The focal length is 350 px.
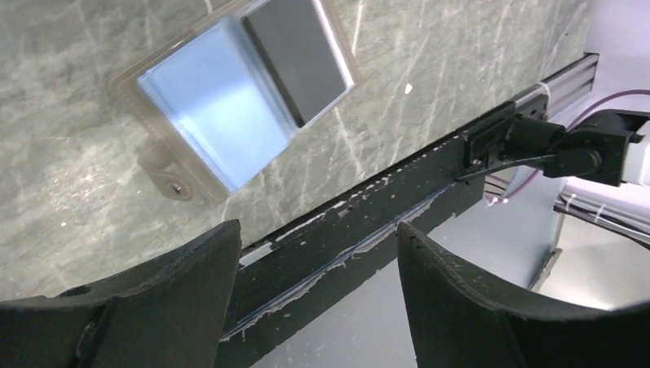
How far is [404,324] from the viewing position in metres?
0.50

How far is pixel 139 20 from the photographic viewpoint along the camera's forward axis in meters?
0.20

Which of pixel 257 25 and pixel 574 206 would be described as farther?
pixel 574 206

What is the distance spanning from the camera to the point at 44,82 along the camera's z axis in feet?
0.59

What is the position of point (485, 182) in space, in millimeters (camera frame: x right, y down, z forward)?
(232, -2, 503)

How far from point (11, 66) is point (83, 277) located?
12.7 cm

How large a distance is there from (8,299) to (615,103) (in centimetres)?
84.4

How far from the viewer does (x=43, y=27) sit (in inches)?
6.85

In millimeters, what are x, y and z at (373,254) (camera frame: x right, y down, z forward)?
(54, 79, 392)

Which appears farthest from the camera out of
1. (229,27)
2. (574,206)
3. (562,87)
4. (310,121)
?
(574,206)

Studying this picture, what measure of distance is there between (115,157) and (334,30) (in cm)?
17.3

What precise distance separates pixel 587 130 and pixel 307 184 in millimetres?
324

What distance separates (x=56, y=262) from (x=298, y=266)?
0.19 m

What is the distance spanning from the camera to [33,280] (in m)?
0.21

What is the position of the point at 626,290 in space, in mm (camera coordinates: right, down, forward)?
(774, 272, 875)

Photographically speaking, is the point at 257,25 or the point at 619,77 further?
the point at 619,77

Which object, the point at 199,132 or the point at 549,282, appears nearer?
the point at 199,132

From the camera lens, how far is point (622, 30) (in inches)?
22.25

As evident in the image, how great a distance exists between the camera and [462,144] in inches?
17.07

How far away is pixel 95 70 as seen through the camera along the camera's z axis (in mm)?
192

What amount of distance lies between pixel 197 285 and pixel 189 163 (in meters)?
0.14

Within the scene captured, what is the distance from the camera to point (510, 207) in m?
0.59

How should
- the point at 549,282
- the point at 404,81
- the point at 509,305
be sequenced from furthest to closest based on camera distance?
the point at 549,282, the point at 404,81, the point at 509,305
